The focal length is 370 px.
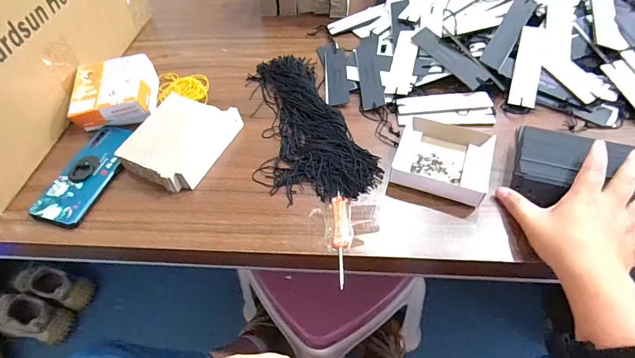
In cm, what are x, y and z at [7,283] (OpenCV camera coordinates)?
(-98.6, 33.1, 111.6)

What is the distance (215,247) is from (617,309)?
0.375 meters

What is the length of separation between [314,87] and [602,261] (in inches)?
15.56

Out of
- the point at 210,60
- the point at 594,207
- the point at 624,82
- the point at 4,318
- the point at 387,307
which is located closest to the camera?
the point at 594,207

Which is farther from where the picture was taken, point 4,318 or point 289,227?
point 4,318

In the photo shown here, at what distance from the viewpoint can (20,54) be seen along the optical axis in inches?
17.28

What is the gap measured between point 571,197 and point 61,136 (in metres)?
0.654

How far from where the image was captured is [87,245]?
0.421m

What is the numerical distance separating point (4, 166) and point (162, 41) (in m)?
0.361

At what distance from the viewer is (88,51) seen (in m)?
0.559

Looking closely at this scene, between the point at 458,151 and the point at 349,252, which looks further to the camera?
the point at 458,151

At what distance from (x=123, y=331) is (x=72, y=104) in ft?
2.882

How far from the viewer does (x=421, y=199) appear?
1.483 ft

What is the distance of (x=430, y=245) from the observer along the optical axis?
0.421m

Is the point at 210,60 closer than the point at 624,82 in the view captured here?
No

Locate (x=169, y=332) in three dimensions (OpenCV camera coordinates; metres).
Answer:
(-0.469, 0.485, 1.153)

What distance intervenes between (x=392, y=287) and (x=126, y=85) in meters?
0.555

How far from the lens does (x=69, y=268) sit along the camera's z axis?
1.121m

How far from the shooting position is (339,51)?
607 mm

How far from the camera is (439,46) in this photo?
0.559m

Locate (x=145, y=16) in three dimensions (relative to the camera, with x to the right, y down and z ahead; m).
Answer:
(-0.346, -0.327, 0.704)

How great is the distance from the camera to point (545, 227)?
0.384m

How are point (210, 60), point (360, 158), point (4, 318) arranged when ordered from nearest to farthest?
point (360, 158)
point (210, 60)
point (4, 318)
